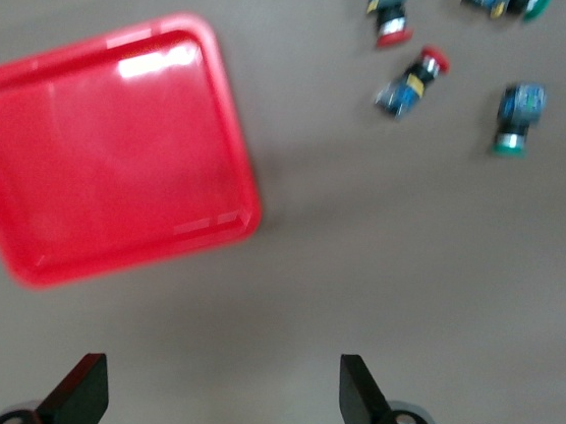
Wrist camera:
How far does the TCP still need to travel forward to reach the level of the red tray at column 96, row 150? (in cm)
34.1 cm
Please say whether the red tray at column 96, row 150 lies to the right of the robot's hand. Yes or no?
no
